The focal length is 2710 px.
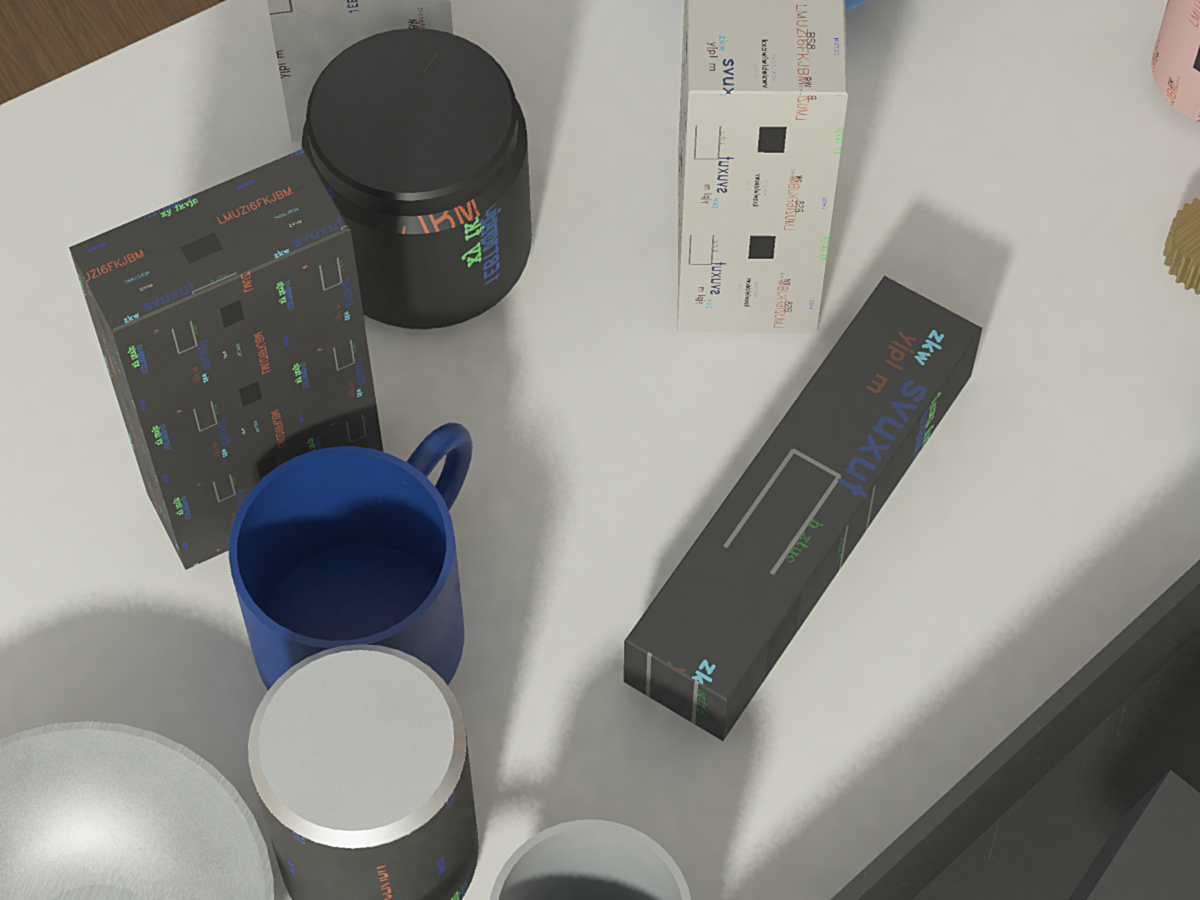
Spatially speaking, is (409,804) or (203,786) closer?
(409,804)

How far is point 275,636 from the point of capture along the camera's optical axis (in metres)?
0.972

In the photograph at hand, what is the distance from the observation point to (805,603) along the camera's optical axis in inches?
40.84

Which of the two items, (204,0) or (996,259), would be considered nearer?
(996,259)

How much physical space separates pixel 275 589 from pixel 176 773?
0.102 meters

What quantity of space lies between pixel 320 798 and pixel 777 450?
0.806 ft

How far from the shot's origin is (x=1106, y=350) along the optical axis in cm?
111.5

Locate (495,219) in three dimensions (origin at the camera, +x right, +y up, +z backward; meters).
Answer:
(-0.041, 0.091, -1.067)

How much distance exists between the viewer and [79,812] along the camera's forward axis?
100.1 centimetres

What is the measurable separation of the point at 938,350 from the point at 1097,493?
88mm

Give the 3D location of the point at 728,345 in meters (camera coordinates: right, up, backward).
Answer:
(0.053, 0.043, -1.116)

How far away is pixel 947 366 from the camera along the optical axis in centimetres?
106.6

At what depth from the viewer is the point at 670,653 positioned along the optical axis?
3.302 ft

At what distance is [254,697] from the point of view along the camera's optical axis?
1.041 metres

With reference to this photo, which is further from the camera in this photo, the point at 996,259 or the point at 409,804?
the point at 996,259

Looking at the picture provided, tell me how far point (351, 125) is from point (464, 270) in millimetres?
75

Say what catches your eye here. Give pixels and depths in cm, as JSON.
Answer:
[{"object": "jar", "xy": [424, 174], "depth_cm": 104.0}, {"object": "mug", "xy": [353, 555], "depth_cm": 106.6}]

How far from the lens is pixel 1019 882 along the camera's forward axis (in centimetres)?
100.2
